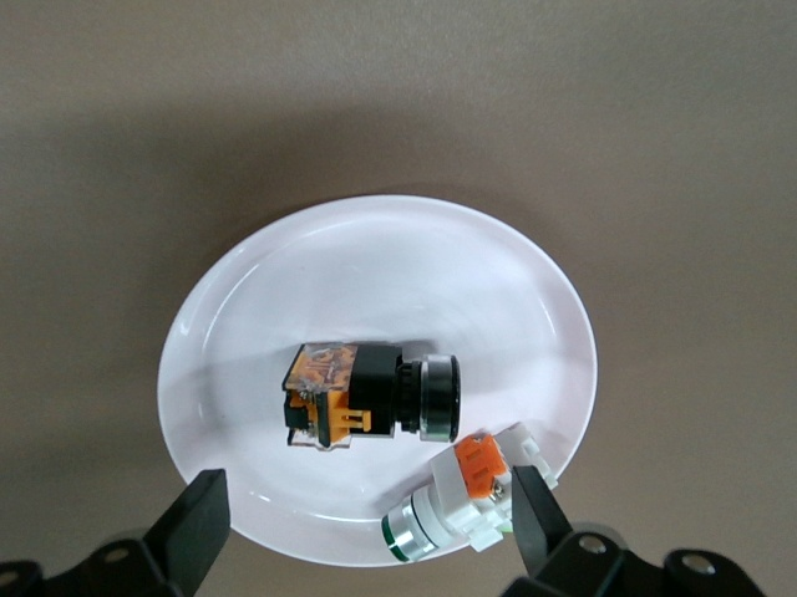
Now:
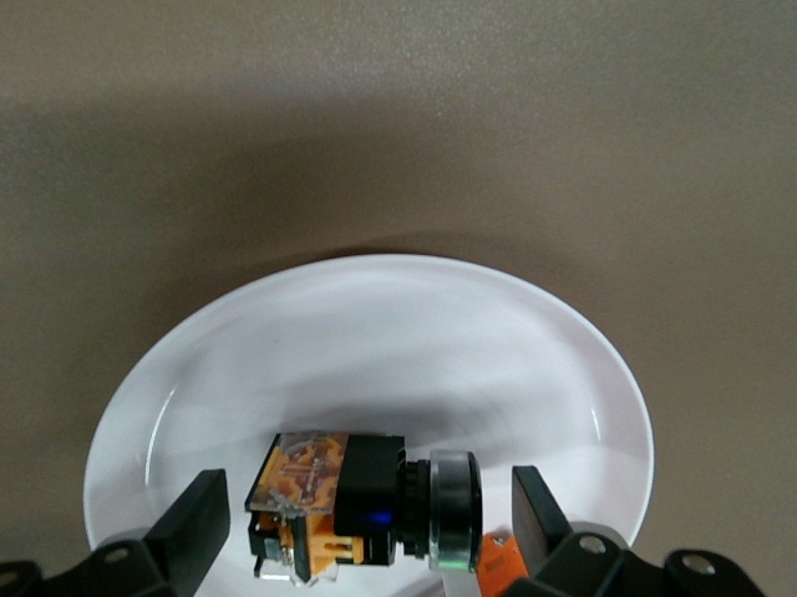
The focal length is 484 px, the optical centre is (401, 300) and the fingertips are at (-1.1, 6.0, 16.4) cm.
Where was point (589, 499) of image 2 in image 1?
[549, 403]
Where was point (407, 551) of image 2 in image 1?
[404, 426]
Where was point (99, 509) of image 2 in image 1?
[168, 401]
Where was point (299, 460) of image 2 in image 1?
[320, 360]
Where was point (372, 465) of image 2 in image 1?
[377, 363]
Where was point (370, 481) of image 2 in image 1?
[375, 371]
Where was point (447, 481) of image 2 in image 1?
[434, 374]
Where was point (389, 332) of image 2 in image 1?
[392, 262]
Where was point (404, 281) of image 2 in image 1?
[403, 219]
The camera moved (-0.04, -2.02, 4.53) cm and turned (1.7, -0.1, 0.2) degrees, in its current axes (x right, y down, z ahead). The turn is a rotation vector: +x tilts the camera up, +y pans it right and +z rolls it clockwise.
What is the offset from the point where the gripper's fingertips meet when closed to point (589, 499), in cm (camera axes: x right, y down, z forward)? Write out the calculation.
Same point in image 1: (549, 403)
Lens distortion: small
With the camera's turn undone = (549, 403) rotated by (-1.7, 0.1, -0.2) degrees = (551, 418)
Disparity in y = 418 - 499 = -81 px
Pixels from centre = 418 - 300 = 118 px
Depth = (focal length × move down - pixels from centre × move ahead) / disparity = (484 × (-2.02) - 118 × 4.53) / (-81) = (-977.68 - 534.54) / (-81) = -1512.22 / (-81) = 18.7 cm
Right of the camera = (x - centre x) × depth / focal length = (589 - 401) × 18.7 / 484 = 7.3 cm
Down from the camera = (y - centre y) × depth / focal length = (499 - 300) × 18.7 / 484 = 7.7 cm
From the fingertips = (right, down, depth) - fingertips = (7.3, 7.7, 18.7) - (-1.1, 6.0, 16.4) = (8.4, 1.7, 2.3) cm
Between the fingers? no
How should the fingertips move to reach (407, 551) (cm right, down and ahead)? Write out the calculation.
Same point in image 1: (404, 426)
Lens distortion: small
With the camera's turn undone = (404, 426) rotated by (-1.7, 0.1, -0.2) degrees = (405, 441)
Disparity in y = 441 - 551 = -110 px
Pixels from centre = 441 - 300 = 141 px
Depth = (focal length × move down - pixels from centre × move ahead) / disparity = (484 × (-2.02) - 141 × 4.53) / (-110) = (-977.68 - 638.73) / (-110) = -1616.41 / (-110) = 14.7 cm
Right of the camera = (x - centre x) × depth / focal length = (407 - 401) × 14.7 / 484 = 0.2 cm
Down from the camera = (y - centre y) × depth / focal length = (551 - 300) × 14.7 / 484 = 7.6 cm
From the fingertips = (right, down, depth) - fingertips = (0.2, 7.6, 14.7) - (-1.1, 6.0, 16.4) = (1.3, 1.6, -1.7) cm
Between the fingers? maybe
